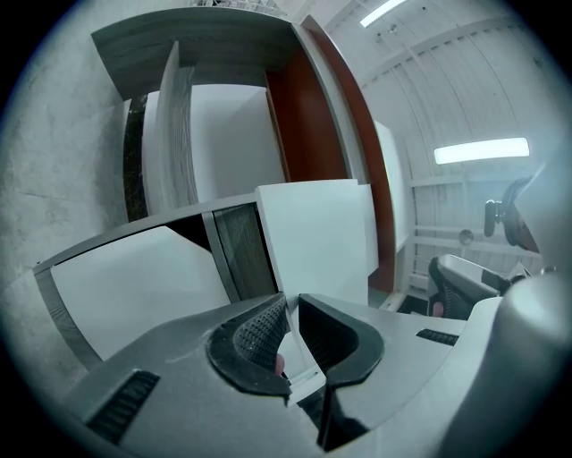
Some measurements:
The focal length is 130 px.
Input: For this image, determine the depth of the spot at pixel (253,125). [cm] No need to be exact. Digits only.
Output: 51
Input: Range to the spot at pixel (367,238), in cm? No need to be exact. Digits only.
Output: 25
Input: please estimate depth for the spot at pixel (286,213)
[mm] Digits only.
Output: 106
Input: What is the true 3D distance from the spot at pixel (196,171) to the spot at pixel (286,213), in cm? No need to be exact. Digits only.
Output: 49
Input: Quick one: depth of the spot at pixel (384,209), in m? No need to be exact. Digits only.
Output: 0.28
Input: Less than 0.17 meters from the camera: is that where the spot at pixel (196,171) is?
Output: No
